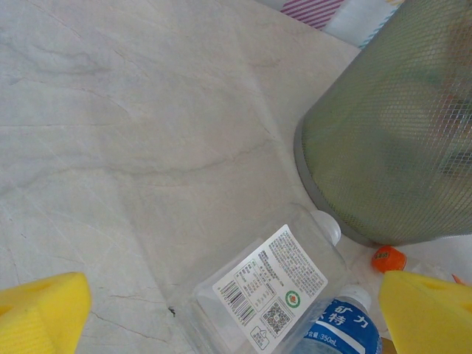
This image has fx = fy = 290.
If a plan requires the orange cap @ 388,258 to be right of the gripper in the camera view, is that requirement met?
yes

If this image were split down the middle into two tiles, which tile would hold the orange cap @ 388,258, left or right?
right

